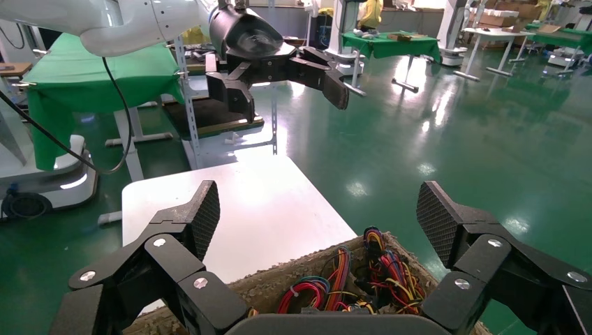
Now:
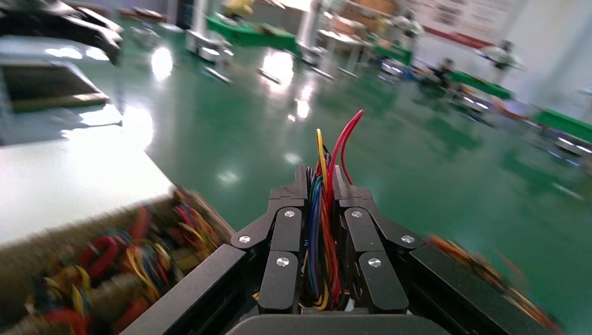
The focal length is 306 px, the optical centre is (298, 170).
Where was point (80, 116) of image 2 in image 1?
[244, 137]
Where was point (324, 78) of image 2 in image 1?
[468, 80]
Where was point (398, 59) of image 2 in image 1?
[570, 46]
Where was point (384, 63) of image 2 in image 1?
[548, 53]
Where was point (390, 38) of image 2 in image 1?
[559, 22]
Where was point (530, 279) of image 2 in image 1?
out of view
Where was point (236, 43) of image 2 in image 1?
[370, 55]
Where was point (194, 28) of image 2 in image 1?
[329, 46]
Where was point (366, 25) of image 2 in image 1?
[523, 12]
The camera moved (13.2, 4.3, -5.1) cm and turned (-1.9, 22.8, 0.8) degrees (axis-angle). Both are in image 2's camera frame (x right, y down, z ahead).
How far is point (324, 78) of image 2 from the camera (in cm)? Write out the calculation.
In image 1: (468, 80)
Lens distortion: small
With the camera's turn undone = (468, 80) rotated by (1.9, -22.8, -0.8) degrees = (331, 79)
Disparity in x = 331 - 324 = 7 px, too small to triangulate
Depth ≈ 510.6 cm
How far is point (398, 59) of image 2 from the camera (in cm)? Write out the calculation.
In image 1: (570, 46)
Lens distortion: small
With the camera's turn undone = (570, 46) rotated by (1.9, -22.8, -0.8) degrees = (403, 59)
Disparity in x = 403 - 398 = 5 px, too small to triangulate
Depth ≈ 626.3 cm
